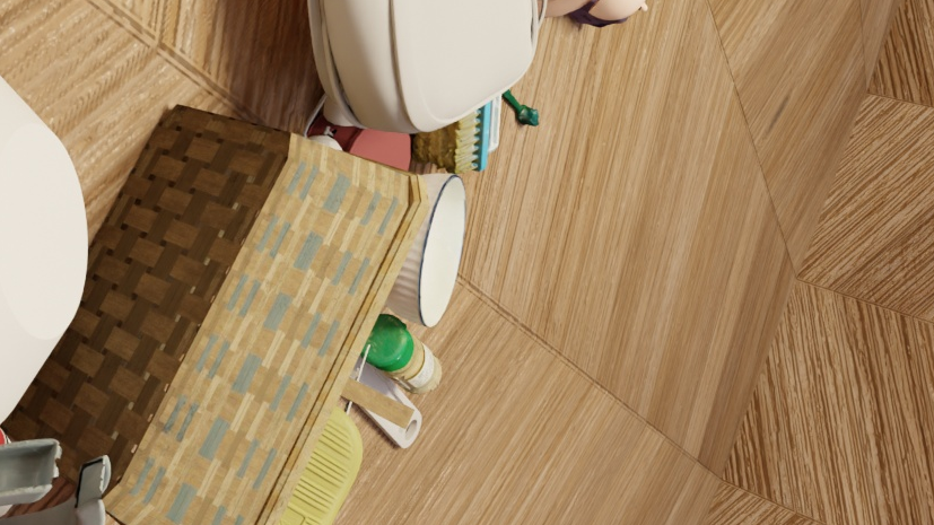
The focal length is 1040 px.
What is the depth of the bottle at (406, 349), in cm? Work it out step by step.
Edge pixels: (370, 332), (440, 380)
True size ≈ 6.8 cm
Size in pixels = sqrt((440 - 370)^2 + (380 - 332)^2) = 85 px
Distance = focal length * true size / size in pixels = 1040 * 6.8 / 85 = 83.2 cm
